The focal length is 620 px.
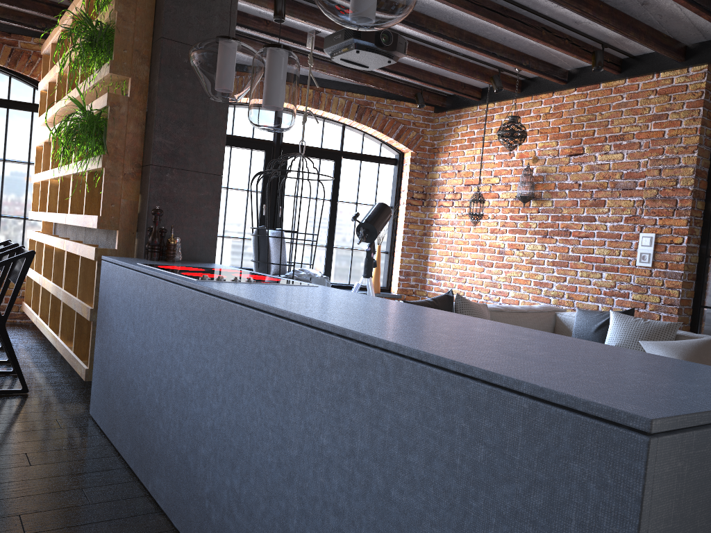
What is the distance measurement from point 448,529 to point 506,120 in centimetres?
549

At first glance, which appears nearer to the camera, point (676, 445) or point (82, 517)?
point (676, 445)

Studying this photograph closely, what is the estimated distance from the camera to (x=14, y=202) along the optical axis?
3843cm

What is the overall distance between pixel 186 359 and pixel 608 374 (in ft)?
4.74

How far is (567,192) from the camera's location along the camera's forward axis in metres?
5.39

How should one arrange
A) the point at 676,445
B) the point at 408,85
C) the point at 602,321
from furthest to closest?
the point at 408,85
the point at 602,321
the point at 676,445

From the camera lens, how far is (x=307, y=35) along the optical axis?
5.07 metres

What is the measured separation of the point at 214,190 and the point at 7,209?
4065 centimetres

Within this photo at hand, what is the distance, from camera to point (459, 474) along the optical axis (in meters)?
1.01

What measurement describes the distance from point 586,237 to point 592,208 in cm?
25

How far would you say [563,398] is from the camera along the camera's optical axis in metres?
0.86

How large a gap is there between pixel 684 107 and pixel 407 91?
268 cm

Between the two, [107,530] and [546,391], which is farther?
[107,530]

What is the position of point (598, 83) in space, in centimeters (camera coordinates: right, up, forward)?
(204, 157, 517)

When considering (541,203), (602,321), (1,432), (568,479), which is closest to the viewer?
(568,479)

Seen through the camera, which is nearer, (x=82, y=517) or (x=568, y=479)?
(x=568, y=479)

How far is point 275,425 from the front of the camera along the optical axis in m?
1.54

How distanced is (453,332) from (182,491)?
3.87 ft

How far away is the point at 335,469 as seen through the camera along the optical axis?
4.31ft

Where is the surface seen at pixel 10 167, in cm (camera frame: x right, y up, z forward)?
(-2136, 638, 3815)

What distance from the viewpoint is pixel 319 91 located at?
648cm

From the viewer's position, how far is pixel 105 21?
3450 mm

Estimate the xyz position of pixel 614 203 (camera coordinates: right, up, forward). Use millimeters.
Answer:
(2104, 544, 5010)
